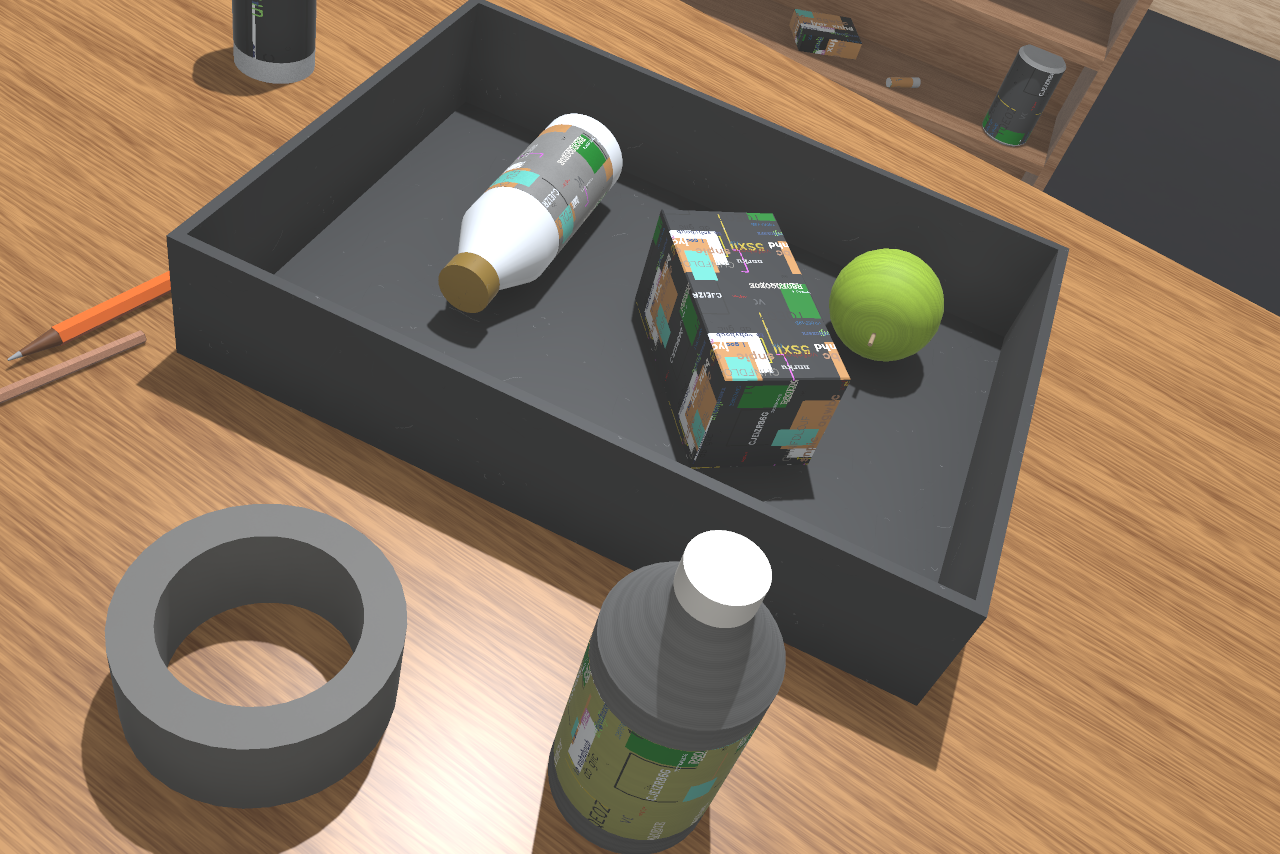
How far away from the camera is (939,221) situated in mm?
708

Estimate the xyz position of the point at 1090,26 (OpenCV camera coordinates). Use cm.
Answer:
(59.5, -52.9, 153.9)

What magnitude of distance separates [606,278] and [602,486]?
203 mm

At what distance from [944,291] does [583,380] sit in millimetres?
255

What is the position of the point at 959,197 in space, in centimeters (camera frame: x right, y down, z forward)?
(23.3, -16.7, 84.9)

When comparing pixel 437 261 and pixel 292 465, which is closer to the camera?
pixel 292 465

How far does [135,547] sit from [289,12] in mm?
378

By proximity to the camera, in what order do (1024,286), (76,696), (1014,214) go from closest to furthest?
(76,696) → (1024,286) → (1014,214)

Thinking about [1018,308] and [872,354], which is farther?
[1018,308]

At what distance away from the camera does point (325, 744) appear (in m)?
0.42

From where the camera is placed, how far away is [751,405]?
57.6cm

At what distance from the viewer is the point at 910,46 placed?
1716 millimetres

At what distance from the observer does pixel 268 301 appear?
1.747 feet

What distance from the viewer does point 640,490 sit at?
51.8 centimetres

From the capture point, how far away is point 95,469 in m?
0.53

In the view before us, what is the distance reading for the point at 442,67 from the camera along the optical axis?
0.72 meters

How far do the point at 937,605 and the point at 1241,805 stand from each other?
0.19m
